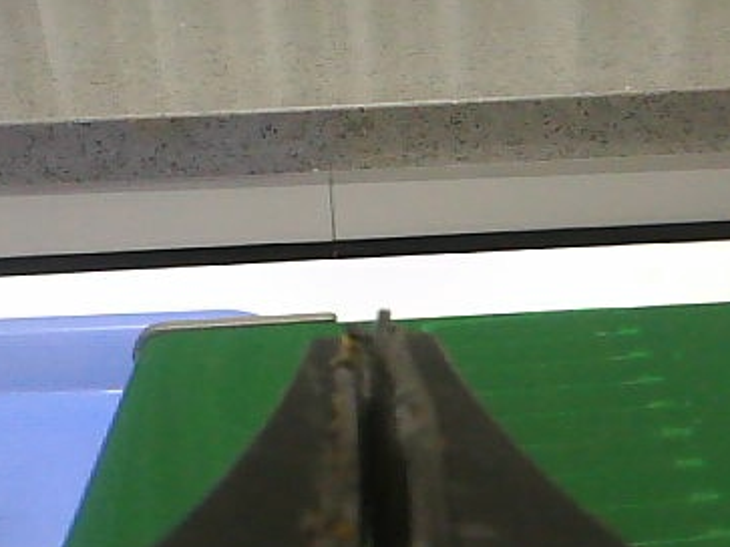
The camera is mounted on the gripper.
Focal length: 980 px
What's the spatial distance between the point at 473,153 and the point at 240,81?
Options: 15.0 cm | 8.2 cm | 27.4 cm

15.0 cm

How far does the point at 240,81 lie from the point of view of this shot?
Options: 59.0 cm | 108.7 cm | 32.0 cm

59.0 cm

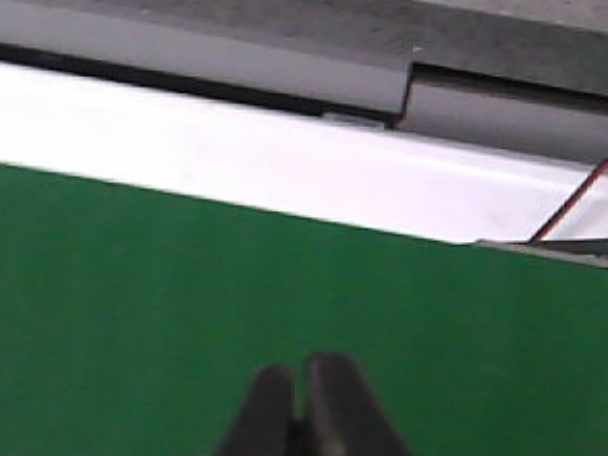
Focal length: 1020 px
What's the spatial distance between the point at 465,125 and the point at 384,280?
Options: 86.8 cm | 12.0 cm | 45.0 cm | 23.3 cm

23.3 cm

How far does the point at 465,125 lie from the point of view of this shot?
Options: 61.7 cm | 10.1 cm | 18.4 cm | 33.7 cm

61.7 cm

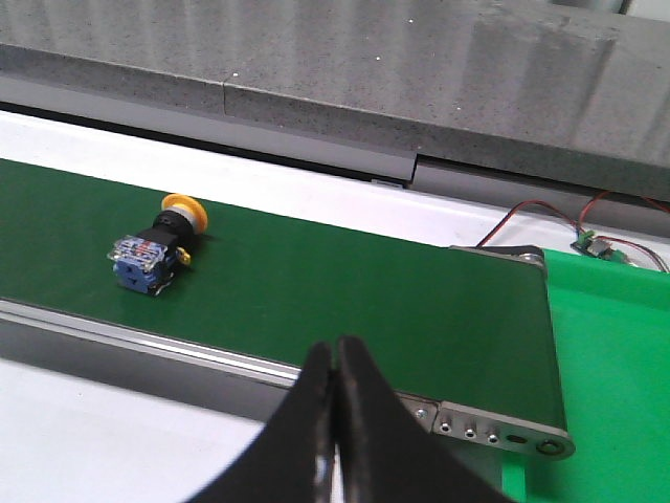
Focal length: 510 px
What's the spatial distance between the point at 439,149 and the point at 526,193?
Options: 11.7 cm | 7.4 cm

11.7 cm

How far does the point at 470,35 lie from the point of view of this shot?
Options: 49.2 cm | 79.7 cm | 30.3 cm

79.7 cm

